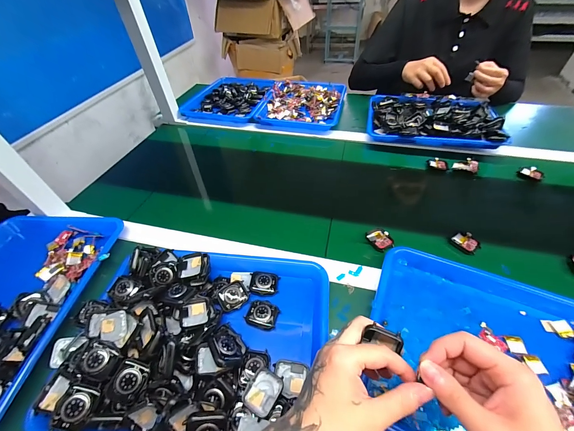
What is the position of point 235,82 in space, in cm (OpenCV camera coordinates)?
(-19.1, -49.3, 94.8)

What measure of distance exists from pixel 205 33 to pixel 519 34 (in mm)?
1740

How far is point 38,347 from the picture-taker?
33.2cm

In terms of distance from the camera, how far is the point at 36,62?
0.923 m

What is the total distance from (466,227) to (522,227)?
0.199 meters

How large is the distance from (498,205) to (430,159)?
0.820 m

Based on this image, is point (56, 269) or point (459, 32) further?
point (459, 32)

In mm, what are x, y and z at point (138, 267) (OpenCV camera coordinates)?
(-226, 79, 388)

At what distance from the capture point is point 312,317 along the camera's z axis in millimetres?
369

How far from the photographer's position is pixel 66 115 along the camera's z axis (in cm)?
107.0

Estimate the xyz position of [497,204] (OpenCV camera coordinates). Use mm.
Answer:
(946, -49, 1150)

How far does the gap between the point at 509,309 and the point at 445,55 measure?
787 mm

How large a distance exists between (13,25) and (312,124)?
1035 millimetres

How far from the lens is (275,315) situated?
1.211 ft

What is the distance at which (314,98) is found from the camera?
2.664ft

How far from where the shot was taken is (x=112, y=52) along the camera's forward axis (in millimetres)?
1196

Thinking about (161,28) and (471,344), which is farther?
(161,28)

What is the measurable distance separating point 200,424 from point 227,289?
0.160 metres

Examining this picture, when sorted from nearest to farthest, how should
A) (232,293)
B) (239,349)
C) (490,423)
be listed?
(490,423) → (239,349) → (232,293)

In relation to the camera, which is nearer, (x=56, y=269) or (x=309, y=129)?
(x=56, y=269)

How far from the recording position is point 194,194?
3.103 feet

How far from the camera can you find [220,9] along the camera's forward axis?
1606 mm

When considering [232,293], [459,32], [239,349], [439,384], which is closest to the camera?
[439,384]
